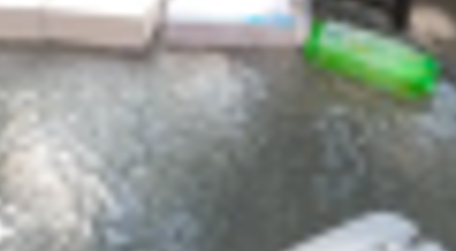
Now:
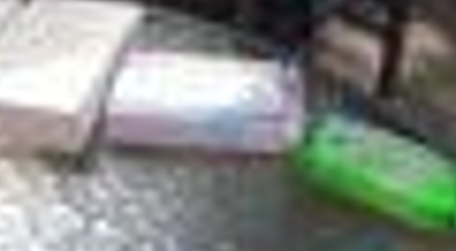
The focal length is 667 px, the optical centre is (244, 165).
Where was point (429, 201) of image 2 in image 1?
[402, 73]
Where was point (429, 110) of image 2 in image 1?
hidden
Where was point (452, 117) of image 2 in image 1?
out of view
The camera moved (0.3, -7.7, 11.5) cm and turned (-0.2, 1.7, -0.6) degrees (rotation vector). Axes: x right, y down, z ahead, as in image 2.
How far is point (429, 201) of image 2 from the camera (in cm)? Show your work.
Same point in image 1: (402, 73)
Lens distortion: too large to triangulate
Depth ≈ 31.5 cm
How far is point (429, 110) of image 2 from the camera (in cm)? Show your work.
Same point in image 1: hidden, so can't triangulate
Depth ≈ 170.4 cm
